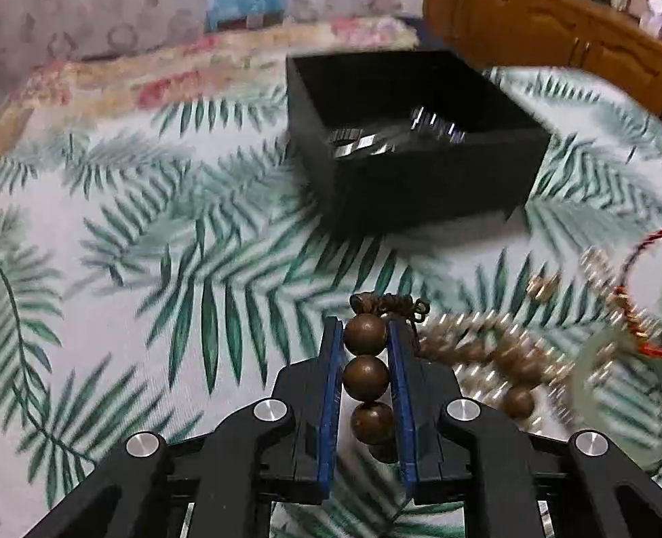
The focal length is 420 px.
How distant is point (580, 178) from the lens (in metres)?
0.264

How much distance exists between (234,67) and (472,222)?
1.055 m

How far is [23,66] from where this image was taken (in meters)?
1.478

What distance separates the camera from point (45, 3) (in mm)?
1310

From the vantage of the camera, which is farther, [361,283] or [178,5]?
[178,5]

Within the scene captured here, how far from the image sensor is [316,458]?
7.6 cm

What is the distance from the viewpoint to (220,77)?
1.021 meters

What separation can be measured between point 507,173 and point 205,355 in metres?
0.180

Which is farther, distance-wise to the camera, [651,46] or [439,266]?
[651,46]

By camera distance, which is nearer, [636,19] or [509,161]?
[509,161]

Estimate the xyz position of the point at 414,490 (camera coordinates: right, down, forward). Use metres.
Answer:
(0.015, 0.042, 0.069)

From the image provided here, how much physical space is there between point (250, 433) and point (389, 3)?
2.305m

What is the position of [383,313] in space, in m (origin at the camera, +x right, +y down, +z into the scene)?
(0.017, 0.015, 0.134)

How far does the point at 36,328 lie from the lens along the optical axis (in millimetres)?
178

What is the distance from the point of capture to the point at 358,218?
0.208 meters

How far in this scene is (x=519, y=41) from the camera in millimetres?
1404

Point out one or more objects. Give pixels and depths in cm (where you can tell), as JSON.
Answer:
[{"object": "wooden sideboard", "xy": [605, 36], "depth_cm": 101.6}, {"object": "black open box", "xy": [415, 138]}, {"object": "brown wooden bead bracelet", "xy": [367, 376]}]

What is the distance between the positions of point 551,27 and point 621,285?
4.969 feet
